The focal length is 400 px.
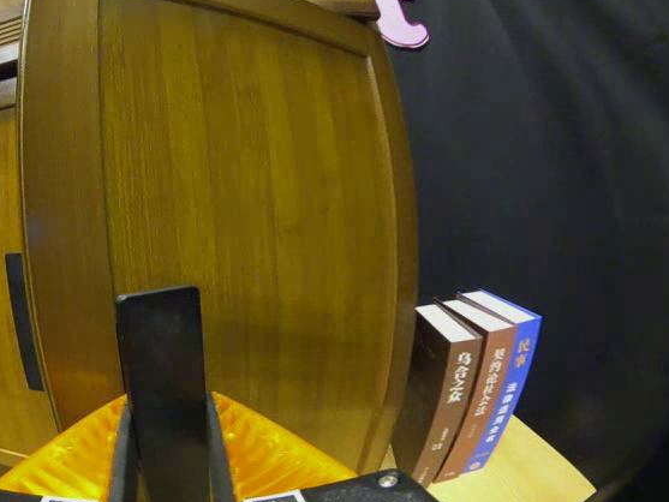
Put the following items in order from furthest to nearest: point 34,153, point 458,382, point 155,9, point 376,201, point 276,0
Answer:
point 458,382 > point 376,201 > point 276,0 > point 155,9 > point 34,153

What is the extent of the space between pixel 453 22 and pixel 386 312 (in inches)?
40.27

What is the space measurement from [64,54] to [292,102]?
0.14m

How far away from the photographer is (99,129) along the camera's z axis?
0.431ft

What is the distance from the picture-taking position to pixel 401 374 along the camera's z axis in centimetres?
35.6

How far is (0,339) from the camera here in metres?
0.27

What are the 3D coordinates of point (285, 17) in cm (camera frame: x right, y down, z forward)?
(-1.6, -17.4, 21.5)

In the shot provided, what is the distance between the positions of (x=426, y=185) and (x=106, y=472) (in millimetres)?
933

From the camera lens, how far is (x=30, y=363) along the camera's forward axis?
0.27 metres

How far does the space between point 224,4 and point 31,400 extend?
1.494ft

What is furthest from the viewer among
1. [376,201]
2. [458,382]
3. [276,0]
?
[458,382]

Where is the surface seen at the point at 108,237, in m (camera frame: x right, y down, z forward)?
(-0.094, -0.006, 0.141)

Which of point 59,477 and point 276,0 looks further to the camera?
point 276,0

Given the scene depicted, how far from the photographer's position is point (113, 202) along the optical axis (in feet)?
0.46

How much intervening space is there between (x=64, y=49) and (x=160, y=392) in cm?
16.9

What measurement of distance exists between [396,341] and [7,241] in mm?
380

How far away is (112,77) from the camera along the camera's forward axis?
0.13 metres

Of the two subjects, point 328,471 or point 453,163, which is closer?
point 328,471

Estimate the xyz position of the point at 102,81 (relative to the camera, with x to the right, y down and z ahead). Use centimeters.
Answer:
(-9.5, -8.6, 13.0)

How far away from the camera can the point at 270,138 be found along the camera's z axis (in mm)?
208

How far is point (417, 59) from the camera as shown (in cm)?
90.0

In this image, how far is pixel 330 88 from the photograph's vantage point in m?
0.25
